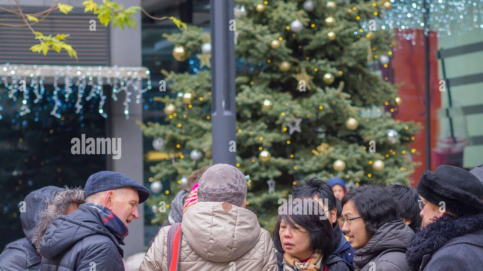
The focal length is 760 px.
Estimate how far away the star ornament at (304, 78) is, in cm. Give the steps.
Endpoints: (303, 69), (303, 90)
True size ~ 28.1 cm
Size in the image = 90 - 69 = 21 px
Distance = focal length * true size / size in the image = 760 * 28.1 / 21 = 1017.0 cm
